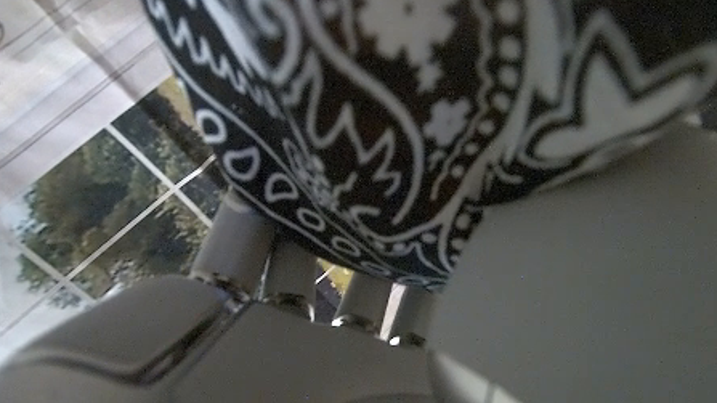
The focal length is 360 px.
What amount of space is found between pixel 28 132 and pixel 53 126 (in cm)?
2.0

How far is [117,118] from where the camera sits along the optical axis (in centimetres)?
36.8

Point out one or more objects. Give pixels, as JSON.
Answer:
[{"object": "bandana", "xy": [419, 85]}]

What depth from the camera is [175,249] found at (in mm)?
413

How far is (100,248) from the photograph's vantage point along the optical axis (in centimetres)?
38.8

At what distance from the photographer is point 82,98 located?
35.5 cm

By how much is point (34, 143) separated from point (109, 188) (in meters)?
0.062

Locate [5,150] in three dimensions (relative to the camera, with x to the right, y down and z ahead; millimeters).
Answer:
(-309, -39, 355)

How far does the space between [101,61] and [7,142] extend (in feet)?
0.349

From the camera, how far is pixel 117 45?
0.350m

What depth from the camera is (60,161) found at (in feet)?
1.210

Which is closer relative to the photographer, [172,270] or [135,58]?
[135,58]

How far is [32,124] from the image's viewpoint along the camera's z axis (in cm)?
35.4

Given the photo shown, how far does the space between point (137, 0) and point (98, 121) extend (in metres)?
0.105

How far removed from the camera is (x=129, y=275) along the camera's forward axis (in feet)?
1.305

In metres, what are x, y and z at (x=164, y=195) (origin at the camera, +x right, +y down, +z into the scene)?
(-0.203, -0.004, 0.403)
